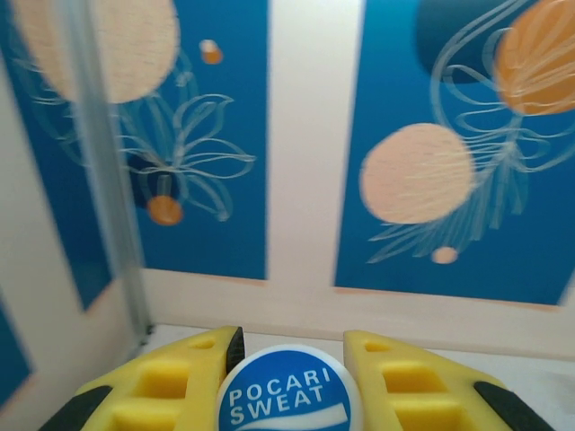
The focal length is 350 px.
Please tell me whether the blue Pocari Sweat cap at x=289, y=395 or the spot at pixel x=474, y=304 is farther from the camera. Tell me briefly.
The spot at pixel x=474, y=304 is the more distant one.
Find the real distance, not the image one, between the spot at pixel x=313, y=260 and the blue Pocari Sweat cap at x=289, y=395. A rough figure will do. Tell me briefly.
I'd say 579 mm.
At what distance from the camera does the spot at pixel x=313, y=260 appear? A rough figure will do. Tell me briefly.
Depth: 648 mm.
